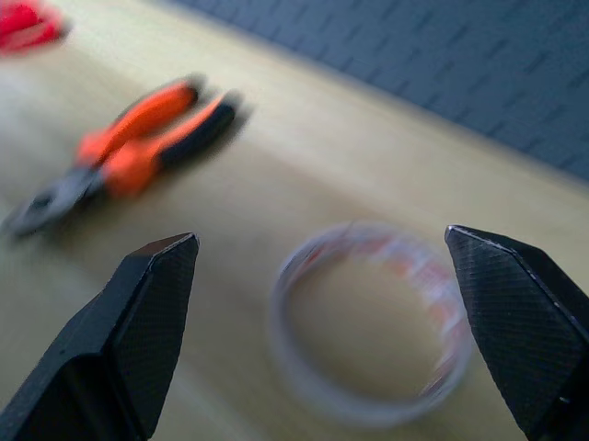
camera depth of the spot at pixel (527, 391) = 3 in
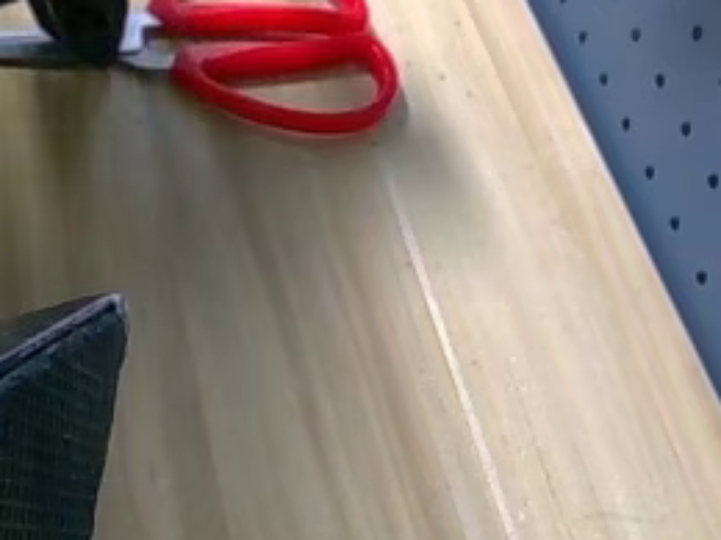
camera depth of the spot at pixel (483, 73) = 17 in
